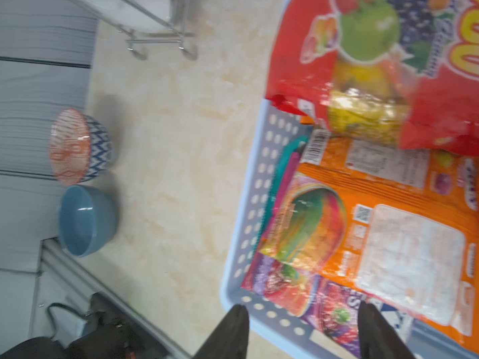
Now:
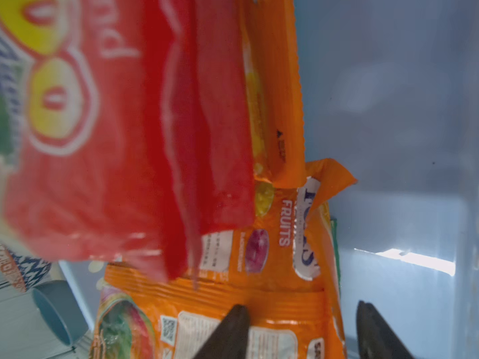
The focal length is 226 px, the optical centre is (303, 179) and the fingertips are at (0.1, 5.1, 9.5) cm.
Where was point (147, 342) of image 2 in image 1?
[337, 219]
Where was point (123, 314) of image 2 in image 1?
[319, 197]
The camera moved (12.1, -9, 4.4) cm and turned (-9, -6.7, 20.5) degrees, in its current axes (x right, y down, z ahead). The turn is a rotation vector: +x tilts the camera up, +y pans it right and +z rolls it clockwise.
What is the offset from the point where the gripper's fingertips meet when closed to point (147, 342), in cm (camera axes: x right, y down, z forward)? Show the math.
Match in image 1: (337, 219)
Lens distortion: small
Corrected for the turn = (337, 219) rotated by (9, 6.7, -20.5) degrees = (369, 165)
Parallax in x = 369 - 147 = 222 px
Pixels from centre = 369 - 303 = 66 px
Depth = (focal length · move right - pixels from centre · move ahead) / parallax = (226 · 12.1 - 66 · 4.4) / 222 = (2734.6 - 290.4) / 222 = 2444.2 / 222 = 11.0 cm
Right of the camera ≈ -7.6 cm
Down from the camera ≈ 7.4 cm
From the fingertips = (right, down, depth) - fingertips = (-7.6, 7.4, 11.0) - (0.1, 5.1, 9.5) = (-7.7, 2.3, 1.5) cm
Between the fingers? no
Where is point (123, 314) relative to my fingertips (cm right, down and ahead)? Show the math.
Match in image 1: (319, 197)
Lens distortion: small
Corrected for the turn = (319, 197) rotated by (9, 6.7, -20.5) degrees = (345, 151)
Parallax in x = 345 - 123 = 222 px
Pixels from centre = 345 - 303 = 42 px
Depth = (focal length · move right - pixels from centre · move ahead) / parallax = (226 · 12.1 - 42 · 4.4) / 222 = (2734.6 - 184.8) / 222 = 2549.8 / 222 = 11.5 cm
Right of the camera ≈ -9.2 cm
Down from the camera ≈ 6.5 cm
From the fingertips = (right, down, depth) - fingertips = (-9.2, 6.5, 11.5) - (0.1, 5.1, 9.5) = (-9.3, 1.4, 2.0) cm
Between the fingers? no
